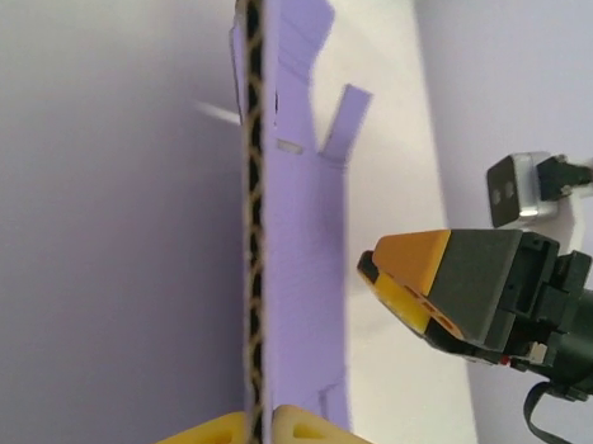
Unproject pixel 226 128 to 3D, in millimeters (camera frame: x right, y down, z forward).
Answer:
(-37, -48, 260)

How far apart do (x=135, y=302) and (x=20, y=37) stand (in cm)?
10.0

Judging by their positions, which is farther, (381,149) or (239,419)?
(381,149)

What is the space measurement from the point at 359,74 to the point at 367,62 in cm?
3.2

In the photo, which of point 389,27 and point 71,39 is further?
point 389,27

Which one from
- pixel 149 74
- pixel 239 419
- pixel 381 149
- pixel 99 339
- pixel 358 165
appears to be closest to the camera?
pixel 239 419

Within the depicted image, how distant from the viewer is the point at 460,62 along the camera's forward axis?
2.384 feet

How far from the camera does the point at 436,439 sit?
512 millimetres

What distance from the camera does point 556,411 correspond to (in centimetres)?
63.7

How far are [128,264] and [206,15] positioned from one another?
14.4cm

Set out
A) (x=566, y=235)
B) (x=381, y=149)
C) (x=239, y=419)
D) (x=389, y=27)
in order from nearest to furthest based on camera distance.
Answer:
(x=239, y=419)
(x=566, y=235)
(x=381, y=149)
(x=389, y=27)

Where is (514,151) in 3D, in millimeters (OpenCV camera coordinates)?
(290, -93, 694)

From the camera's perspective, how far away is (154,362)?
18.9cm

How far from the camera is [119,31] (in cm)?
20.2

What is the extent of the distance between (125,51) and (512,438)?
692 millimetres

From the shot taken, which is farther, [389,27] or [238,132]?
[389,27]

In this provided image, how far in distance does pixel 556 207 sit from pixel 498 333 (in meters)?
0.106

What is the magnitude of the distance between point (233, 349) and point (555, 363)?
0.167m

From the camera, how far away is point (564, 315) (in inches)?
10.01

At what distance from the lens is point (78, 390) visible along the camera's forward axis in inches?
6.16

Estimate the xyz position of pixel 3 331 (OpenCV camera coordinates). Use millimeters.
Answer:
(-87, 32, 138)

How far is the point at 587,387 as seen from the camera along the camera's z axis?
0.272 m

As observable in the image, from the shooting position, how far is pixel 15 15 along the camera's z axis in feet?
0.525
